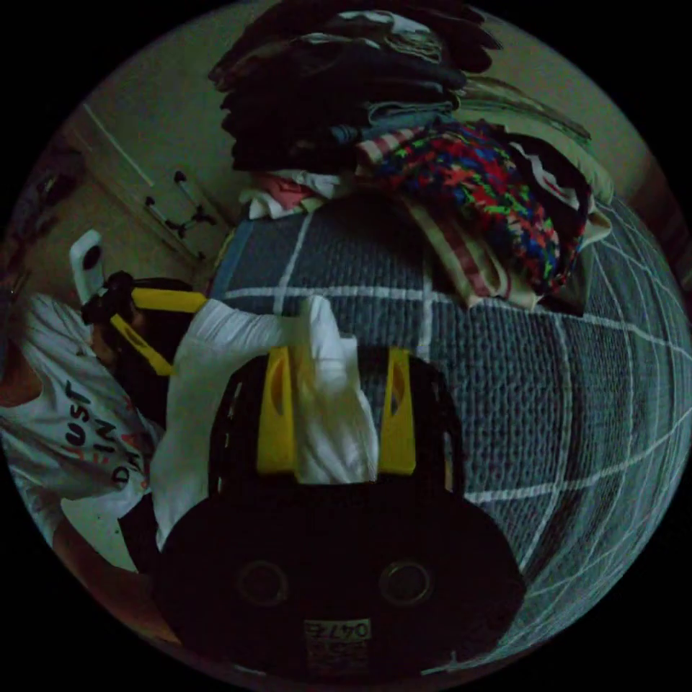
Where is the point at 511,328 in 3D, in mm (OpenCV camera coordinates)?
(175, -26, 174)

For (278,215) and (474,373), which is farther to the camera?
(278,215)

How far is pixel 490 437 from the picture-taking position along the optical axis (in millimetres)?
153

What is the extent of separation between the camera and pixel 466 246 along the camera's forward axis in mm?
165

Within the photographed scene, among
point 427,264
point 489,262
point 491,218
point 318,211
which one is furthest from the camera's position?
point 318,211

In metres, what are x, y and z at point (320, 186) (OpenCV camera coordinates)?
(-0.039, -0.241, 0.236)

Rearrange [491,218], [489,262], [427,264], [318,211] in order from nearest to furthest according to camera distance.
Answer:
1. [491,218]
2. [489,262]
3. [427,264]
4. [318,211]

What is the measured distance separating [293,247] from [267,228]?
85 mm

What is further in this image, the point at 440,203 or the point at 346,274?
the point at 346,274

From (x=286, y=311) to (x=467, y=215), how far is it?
0.714ft

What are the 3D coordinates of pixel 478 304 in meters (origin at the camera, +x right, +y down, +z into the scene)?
(0.142, -0.052, 0.189)

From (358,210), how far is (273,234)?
0.136 m

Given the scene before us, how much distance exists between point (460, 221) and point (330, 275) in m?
0.154

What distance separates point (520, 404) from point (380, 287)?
0.191 meters

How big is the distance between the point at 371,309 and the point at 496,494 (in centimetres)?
22.9

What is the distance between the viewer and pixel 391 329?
0.201 meters

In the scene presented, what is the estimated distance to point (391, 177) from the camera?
16.4 centimetres

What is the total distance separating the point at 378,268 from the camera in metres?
0.221

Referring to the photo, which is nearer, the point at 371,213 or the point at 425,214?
the point at 425,214

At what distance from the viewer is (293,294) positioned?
9.30 inches

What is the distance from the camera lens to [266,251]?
268mm

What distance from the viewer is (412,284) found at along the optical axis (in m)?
0.207

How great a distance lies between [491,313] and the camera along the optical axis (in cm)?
18.3
